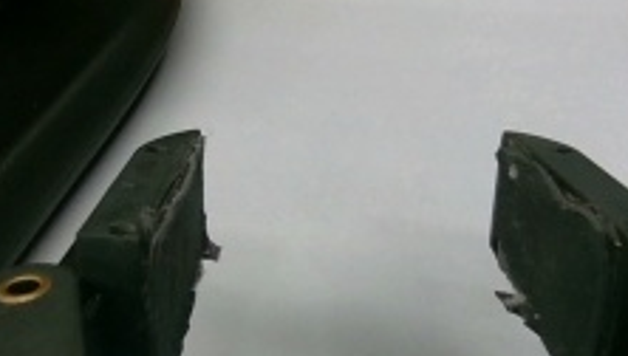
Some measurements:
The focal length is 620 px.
The point at [312, 283] lies at roughly 0.146 metres from the camera.
Measured from the camera, the farther of the point at [321, 43] and the point at [329, 182] is the point at [321, 43].
The point at [72, 168] is at a depth of 0.159 metres.
